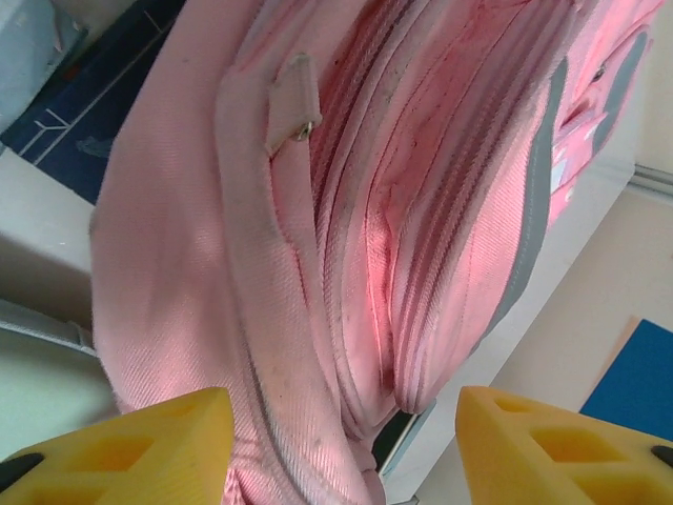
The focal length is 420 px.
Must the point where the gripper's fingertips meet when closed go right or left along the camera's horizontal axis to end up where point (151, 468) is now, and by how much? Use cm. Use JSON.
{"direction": "left", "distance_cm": 2.9}

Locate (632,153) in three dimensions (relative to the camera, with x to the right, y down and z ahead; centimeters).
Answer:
(48.1, -16.1, 66.6)

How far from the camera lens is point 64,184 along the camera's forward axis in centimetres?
15.8

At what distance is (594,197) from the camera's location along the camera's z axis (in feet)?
2.097

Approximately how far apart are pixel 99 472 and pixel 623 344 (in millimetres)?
826

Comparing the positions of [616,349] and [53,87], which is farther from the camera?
[616,349]

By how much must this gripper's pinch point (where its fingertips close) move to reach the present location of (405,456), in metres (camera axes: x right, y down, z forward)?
(0.097, 0.260, 0.500)

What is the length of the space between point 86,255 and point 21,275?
25mm

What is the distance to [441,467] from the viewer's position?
756 millimetres

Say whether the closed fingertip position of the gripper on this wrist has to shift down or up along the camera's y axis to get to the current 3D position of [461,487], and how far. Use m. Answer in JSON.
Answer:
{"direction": "down", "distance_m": 0.384}

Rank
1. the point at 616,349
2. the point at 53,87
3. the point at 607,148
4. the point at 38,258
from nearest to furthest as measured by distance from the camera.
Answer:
the point at 53,87 < the point at 38,258 < the point at 607,148 < the point at 616,349

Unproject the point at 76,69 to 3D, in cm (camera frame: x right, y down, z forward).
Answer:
(-9.6, -6.7, 15.1)

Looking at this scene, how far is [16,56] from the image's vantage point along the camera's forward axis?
14.0 centimetres

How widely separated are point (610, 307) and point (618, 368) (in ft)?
0.342

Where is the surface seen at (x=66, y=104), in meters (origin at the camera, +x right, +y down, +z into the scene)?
(-0.099, -0.054, 0.149)

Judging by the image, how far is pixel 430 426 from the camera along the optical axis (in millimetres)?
612

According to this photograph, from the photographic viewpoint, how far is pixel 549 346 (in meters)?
0.742

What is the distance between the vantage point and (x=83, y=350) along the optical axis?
0.166 metres

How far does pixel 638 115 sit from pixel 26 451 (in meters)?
0.781

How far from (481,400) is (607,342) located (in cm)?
77.0

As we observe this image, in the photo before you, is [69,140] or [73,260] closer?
[69,140]

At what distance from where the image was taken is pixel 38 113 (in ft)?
0.478

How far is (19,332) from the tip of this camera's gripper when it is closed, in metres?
0.128

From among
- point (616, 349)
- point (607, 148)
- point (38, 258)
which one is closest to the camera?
point (38, 258)

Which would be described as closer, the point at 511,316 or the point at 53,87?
the point at 53,87

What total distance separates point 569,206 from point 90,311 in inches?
23.61

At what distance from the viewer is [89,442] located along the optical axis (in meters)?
0.068
